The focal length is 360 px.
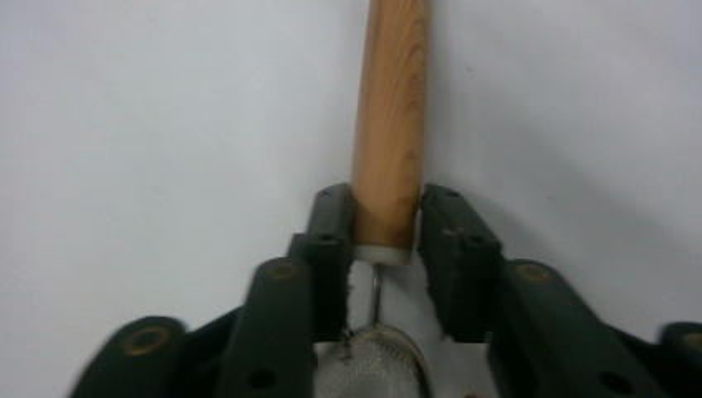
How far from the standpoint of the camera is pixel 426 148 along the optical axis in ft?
0.406

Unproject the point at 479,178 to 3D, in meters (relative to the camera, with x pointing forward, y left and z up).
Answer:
(0.120, -0.043, 0.007)

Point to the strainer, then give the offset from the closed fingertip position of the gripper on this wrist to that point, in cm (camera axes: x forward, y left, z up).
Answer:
(393,100), offset (-1.9, -0.2, 3.2)

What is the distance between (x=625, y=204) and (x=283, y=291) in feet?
0.360

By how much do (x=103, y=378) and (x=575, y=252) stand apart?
0.405 ft

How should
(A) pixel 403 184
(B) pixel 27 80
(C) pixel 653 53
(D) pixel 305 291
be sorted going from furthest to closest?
1. (B) pixel 27 80
2. (C) pixel 653 53
3. (A) pixel 403 184
4. (D) pixel 305 291

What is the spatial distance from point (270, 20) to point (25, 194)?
127 mm

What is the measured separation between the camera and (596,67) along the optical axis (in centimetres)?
11.6

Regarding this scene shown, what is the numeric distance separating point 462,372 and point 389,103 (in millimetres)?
88

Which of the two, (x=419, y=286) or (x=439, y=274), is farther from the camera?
(x=419, y=286)

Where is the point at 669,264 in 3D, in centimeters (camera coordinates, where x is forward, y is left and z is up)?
(10.8, -9.7, -2.0)

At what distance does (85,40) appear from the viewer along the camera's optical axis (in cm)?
15.3

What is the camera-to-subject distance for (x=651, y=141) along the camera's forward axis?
0.367 feet

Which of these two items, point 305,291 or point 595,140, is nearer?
point 305,291

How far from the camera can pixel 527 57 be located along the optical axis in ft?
0.394

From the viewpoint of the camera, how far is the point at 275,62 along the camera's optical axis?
0.446ft

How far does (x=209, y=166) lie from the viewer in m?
0.138

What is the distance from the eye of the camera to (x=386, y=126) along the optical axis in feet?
0.307
